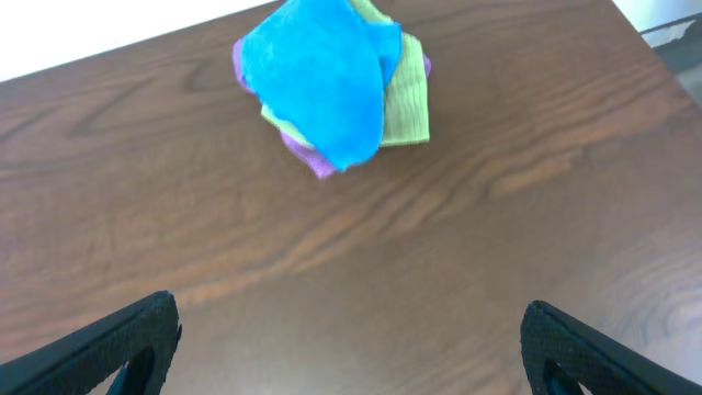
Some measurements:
Q1. How far in the gripper's pointing direction does the purple cloth at pixel x=308, y=155 lie beyond the fingertips?
A1. ~29.7 cm

Q2. Need the left-right offset of the purple cloth at pixel x=308, y=155 wrt the fingertips.
A2. Left: 4.4 cm

Q3. Lateral offset direction of the lime-green cloth at pixel x=406, y=131 relative to the TCP: left or right?
A3. Right

Q4. Forward gap along the gripper's axis between gripper tips and the lime-green cloth at pixel x=406, y=131?
A4. ~30.4 cm

